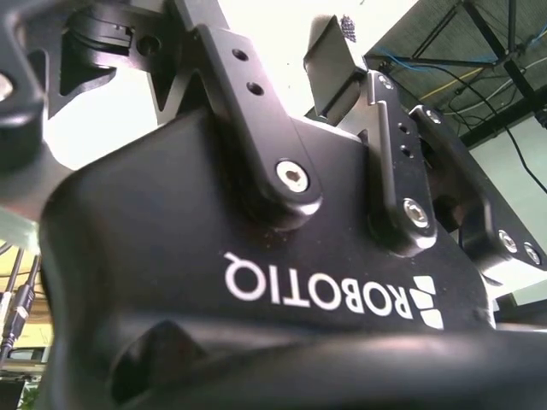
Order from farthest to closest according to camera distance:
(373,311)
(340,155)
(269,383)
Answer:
(340,155)
(373,311)
(269,383)

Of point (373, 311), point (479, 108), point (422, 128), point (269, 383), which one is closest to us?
point (269, 383)

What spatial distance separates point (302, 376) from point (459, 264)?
0.068 meters

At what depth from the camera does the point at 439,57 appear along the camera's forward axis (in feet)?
4.089

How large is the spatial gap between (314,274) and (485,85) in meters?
1.670

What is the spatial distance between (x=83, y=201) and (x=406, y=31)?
135.6 centimetres

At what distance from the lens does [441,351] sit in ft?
0.216

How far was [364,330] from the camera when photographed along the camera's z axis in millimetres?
72

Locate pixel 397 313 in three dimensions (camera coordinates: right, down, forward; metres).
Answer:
(0.029, 0.026, 0.079)

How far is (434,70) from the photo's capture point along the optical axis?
1.304 meters

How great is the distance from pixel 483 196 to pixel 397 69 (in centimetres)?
134.6

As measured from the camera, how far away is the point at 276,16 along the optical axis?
321mm

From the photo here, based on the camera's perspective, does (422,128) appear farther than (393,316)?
Yes

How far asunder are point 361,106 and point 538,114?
56.36 inches

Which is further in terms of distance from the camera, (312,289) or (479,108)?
(479,108)

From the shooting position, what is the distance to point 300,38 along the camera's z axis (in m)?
0.342

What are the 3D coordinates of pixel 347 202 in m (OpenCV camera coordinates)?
(0.020, 0.000, 0.091)

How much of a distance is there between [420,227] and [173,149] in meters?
0.064

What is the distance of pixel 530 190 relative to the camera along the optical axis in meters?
1.333

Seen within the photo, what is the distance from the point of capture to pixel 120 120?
0.426 m

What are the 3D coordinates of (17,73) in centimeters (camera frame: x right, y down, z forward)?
(-4.9, -2.5, 6.5)

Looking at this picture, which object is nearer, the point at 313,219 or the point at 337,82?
the point at 313,219

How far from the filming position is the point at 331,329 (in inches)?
2.70
